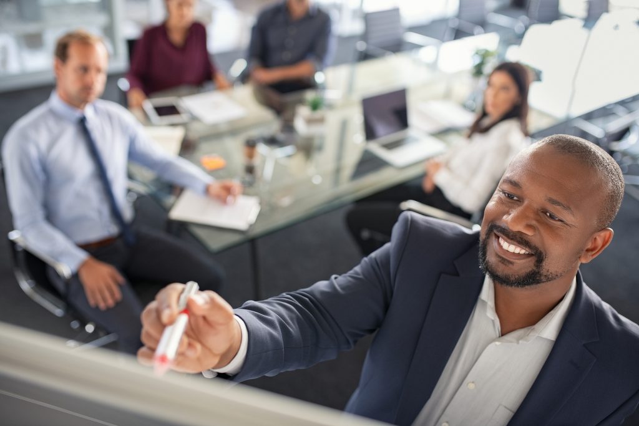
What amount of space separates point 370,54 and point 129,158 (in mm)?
2610

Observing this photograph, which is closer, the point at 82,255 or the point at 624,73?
the point at 624,73

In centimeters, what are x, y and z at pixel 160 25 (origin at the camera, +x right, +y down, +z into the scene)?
(-95, -113, 321)

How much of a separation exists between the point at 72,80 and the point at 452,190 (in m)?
1.71

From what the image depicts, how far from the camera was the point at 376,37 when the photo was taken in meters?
4.46

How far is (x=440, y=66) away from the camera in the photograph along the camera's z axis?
12.6ft

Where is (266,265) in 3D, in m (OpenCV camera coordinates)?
(-0.31, 0.31, 3.13)

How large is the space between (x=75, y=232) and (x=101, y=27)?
136 inches

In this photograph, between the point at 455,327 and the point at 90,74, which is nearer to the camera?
the point at 455,327

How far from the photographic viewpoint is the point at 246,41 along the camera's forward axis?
596 cm

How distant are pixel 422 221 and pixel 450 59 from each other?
295 cm

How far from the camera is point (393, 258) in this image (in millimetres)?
1240

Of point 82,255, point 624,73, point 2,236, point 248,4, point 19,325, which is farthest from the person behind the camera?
point 248,4

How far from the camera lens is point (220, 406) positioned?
343 mm

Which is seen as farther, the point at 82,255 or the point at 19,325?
the point at 19,325

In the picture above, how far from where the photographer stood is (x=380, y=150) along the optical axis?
2875 mm

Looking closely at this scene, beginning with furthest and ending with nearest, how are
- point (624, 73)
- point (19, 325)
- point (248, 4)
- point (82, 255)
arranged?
point (248, 4), point (19, 325), point (82, 255), point (624, 73)

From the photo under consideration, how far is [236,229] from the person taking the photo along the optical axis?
2.19 metres

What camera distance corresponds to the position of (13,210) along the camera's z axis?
2.05 meters

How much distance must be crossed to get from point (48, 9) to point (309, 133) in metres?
3.04

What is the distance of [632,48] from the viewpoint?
1.09 meters

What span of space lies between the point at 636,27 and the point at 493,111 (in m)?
1.28

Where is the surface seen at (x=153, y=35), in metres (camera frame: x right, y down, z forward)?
(-0.99, -1.06, 3.21)
